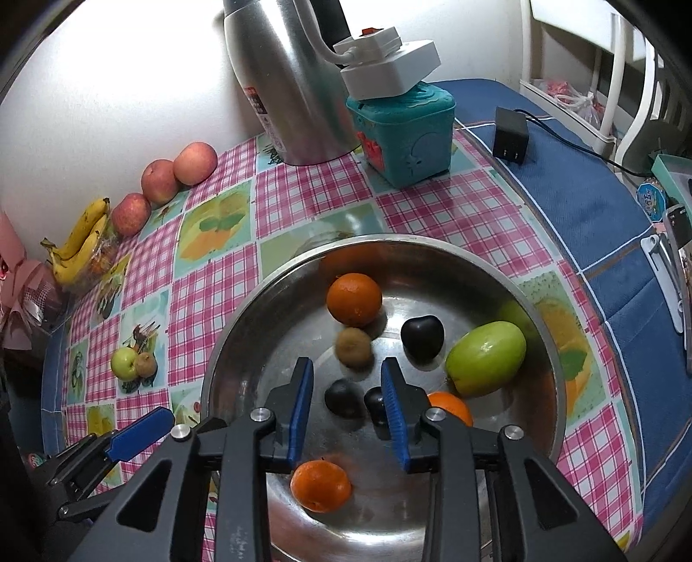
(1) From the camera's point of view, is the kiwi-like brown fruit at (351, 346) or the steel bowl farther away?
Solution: steel bowl
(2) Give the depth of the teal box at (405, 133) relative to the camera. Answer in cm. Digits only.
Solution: 17.8
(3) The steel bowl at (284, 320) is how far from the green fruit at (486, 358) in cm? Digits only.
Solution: 14.2
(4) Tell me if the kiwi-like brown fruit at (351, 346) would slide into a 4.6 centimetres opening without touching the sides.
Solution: yes
